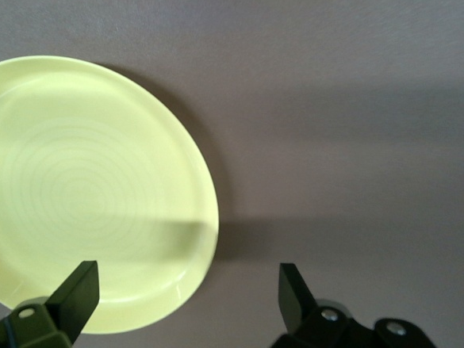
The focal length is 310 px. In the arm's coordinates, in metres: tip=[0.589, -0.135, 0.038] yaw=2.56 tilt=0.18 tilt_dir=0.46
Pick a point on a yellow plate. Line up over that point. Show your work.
Yellow plate: at (78, 169)
Where the gripper would land: (198, 242)
Offset right in the image ≈ -0.075 m
Offset up in the image ≈ 0.044 m
Image right, in the arm's axes = (cos(yaw), sin(yaw)) = (cos(2.56), sin(2.56)) = (-0.836, 0.549)
Image up, in the arm's axes = (-sin(yaw), cos(yaw)) = (-0.549, -0.836)
Move = offset right × image right + offset up × image up = -0.075 × (-0.836, 0.549) + 0.044 × (-0.549, -0.836) = (0.039, -0.078) m
New position = tip + move = (0.589, -0.135) + (0.039, -0.078) = (0.628, -0.213) m
Distance to move = √(0.039² + (-0.078)²) = 0.087 m
Lined up before the move (within 0.02 m)? 0.087 ≥ 0.02, so no
